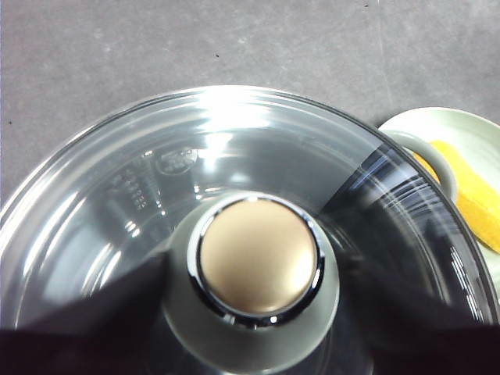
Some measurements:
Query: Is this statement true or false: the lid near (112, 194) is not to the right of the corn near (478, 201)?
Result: true
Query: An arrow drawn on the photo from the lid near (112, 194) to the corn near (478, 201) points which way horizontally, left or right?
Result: right
